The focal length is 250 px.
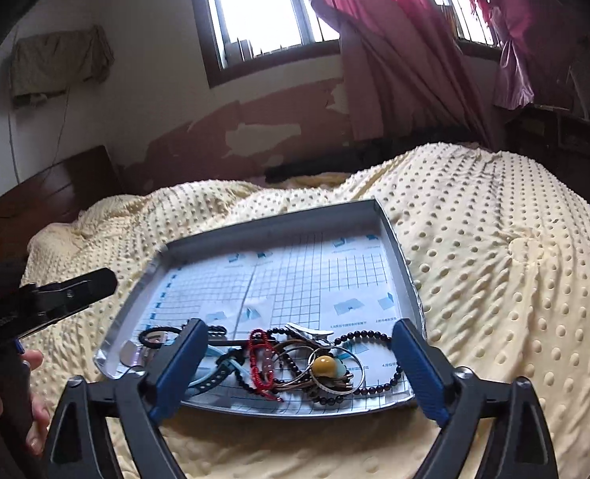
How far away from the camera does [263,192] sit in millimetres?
556

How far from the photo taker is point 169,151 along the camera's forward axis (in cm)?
119.7

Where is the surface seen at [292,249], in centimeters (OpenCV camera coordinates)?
(-0.4, 1.3, 31.9)

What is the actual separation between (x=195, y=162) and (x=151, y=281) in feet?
3.428

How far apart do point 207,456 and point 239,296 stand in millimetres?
180

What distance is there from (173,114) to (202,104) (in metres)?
0.195

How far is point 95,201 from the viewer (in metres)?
1.095

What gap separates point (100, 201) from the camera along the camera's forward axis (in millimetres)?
807

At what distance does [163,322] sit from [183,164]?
118.3cm

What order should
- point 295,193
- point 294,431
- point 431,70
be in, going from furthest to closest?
point 431,70 → point 295,193 → point 294,431

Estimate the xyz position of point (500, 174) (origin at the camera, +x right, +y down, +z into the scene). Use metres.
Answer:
(0.378, -0.129, 0.321)

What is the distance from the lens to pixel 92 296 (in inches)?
4.18

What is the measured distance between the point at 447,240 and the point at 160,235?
498 millimetres

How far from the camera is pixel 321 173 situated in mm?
939

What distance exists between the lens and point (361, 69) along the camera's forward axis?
2.631 ft

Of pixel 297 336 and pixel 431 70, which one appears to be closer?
pixel 297 336

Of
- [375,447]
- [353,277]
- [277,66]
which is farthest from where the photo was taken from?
[277,66]

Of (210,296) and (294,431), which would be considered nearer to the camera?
(294,431)

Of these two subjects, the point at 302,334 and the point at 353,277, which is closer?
the point at 302,334

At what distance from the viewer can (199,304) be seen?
0.278 meters

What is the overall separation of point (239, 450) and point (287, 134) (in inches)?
44.83

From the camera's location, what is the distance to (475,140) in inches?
29.12

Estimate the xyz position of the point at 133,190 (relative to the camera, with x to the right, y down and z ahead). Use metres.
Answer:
(-1.085, -0.350, 1.362)
